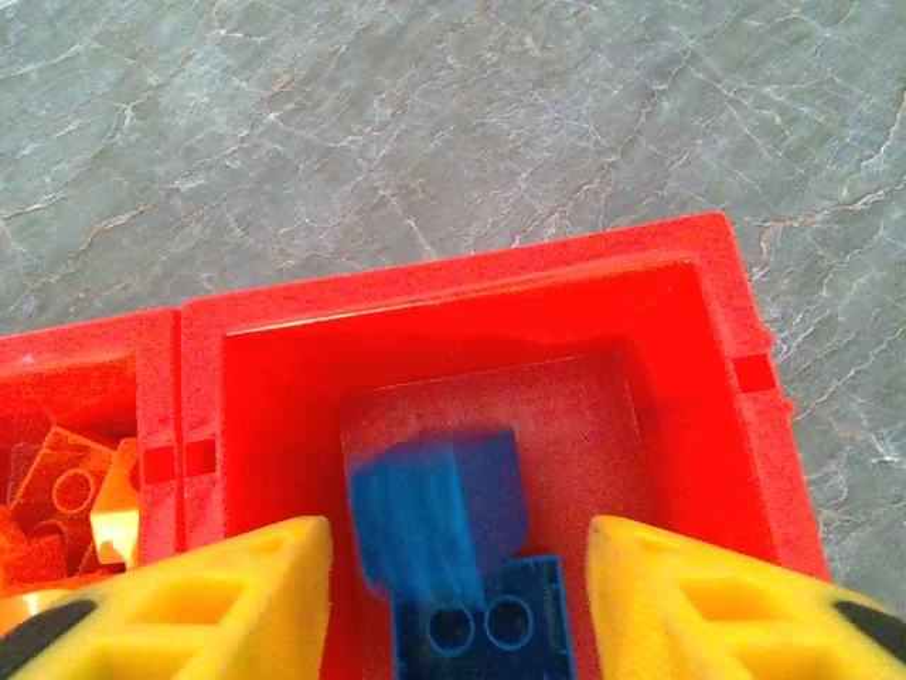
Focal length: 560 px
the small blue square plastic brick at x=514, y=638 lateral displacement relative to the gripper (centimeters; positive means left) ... -1.4
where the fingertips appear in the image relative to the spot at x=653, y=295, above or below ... below
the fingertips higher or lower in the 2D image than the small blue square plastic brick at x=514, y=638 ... higher
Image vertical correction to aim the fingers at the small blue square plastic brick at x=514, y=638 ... down
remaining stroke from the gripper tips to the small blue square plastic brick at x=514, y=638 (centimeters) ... 2.8
